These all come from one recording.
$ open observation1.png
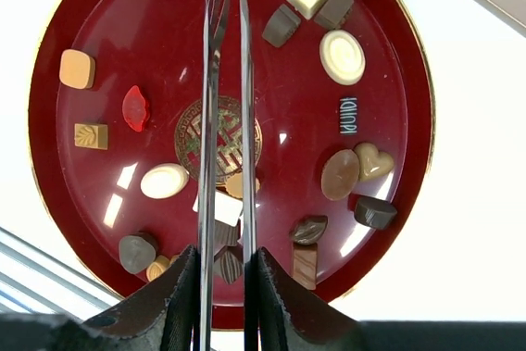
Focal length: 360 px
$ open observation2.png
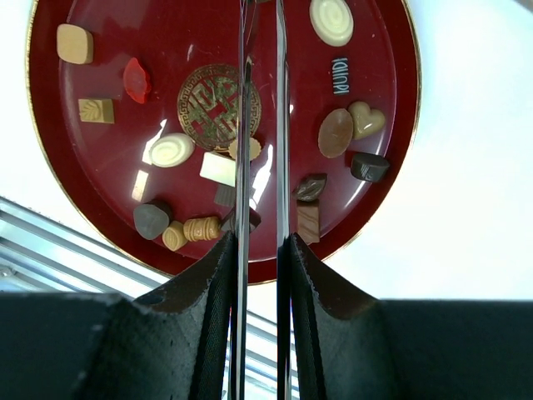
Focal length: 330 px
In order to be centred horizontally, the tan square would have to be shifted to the right.
